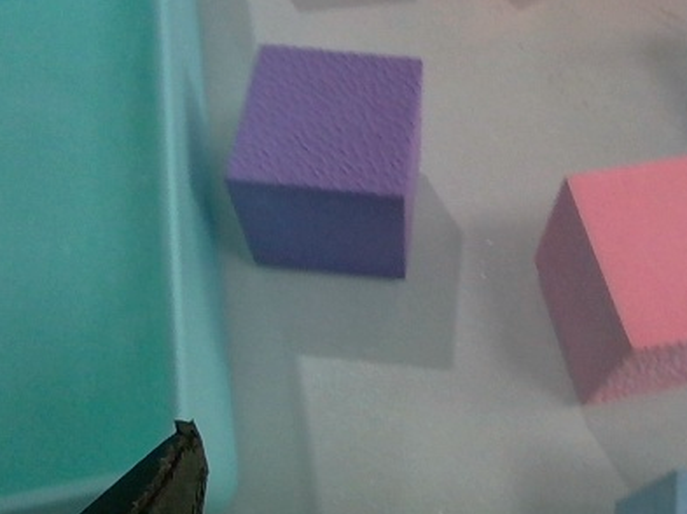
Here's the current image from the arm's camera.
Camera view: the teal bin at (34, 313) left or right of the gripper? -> Left.
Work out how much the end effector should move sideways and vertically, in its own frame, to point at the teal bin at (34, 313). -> Left: 0.150 m, down: 0.076 m.
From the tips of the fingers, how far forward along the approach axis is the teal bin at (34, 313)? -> 0.143 m.
